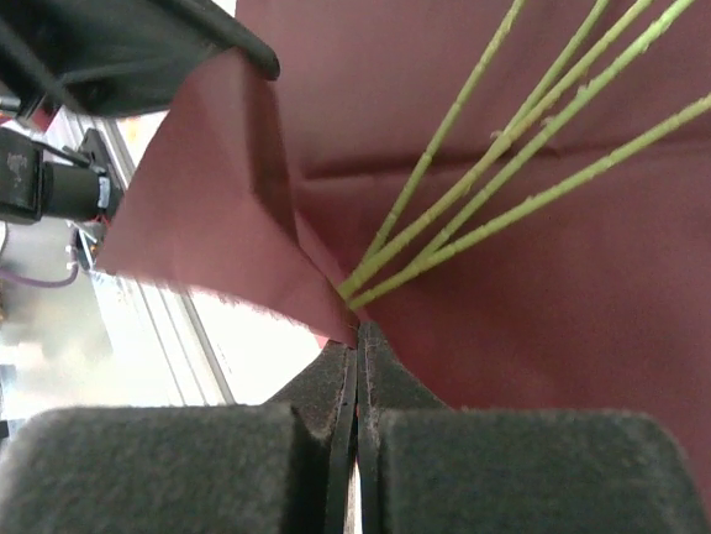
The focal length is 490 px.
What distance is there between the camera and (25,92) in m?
0.183

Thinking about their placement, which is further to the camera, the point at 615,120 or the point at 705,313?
the point at 615,120

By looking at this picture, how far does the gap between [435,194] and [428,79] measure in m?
0.071

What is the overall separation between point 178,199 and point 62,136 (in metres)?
0.672

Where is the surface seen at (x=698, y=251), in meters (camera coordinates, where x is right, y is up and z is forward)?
(0.143, 0.006, 0.197)

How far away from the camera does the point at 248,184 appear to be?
15.0 cm

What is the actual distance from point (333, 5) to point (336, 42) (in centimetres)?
2.9

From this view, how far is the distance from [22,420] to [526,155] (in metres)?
0.829

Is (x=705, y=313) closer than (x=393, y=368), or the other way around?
(x=393, y=368)

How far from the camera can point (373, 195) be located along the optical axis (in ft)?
1.024

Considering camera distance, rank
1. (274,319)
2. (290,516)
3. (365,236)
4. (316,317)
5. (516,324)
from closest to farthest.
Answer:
1. (290,516)
2. (316,317)
3. (516,324)
4. (365,236)
5. (274,319)

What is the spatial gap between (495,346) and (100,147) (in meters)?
0.545

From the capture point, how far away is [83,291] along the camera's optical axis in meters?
0.618

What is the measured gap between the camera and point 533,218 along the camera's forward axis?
0.801 feet

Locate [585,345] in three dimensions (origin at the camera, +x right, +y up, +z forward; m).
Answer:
(0.108, -0.037, 0.224)

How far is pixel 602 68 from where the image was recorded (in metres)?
0.225

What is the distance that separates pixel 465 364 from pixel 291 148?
0.676ft

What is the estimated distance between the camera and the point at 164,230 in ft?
0.494

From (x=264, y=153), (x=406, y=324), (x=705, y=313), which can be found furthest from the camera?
(x=406, y=324)

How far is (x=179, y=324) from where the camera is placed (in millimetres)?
464

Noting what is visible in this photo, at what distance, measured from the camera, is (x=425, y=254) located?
0.928ft

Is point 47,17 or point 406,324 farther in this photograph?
point 406,324

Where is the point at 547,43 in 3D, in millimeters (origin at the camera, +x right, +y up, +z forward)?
(98, 113, 243)
